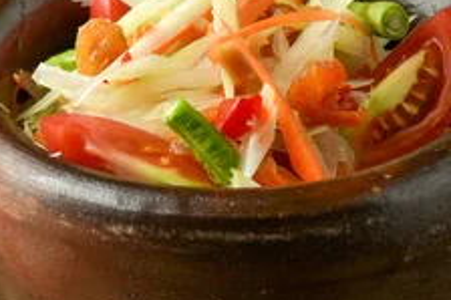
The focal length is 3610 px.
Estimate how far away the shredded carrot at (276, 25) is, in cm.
80.8
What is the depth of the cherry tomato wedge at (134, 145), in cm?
78.4
